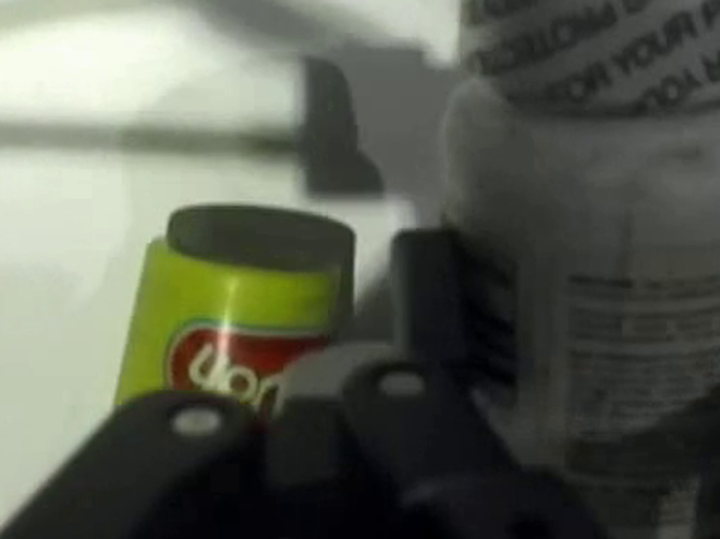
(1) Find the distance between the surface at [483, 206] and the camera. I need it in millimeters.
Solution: about 157 millimeters
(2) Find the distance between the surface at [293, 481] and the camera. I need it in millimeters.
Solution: about 121 millimeters
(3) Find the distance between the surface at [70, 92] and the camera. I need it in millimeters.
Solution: about 270 millimeters
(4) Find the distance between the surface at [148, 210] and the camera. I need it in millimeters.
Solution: about 278 millimeters
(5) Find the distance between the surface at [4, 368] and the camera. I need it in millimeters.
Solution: about 287 millimeters
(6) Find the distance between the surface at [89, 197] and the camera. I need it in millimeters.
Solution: about 277 millimeters
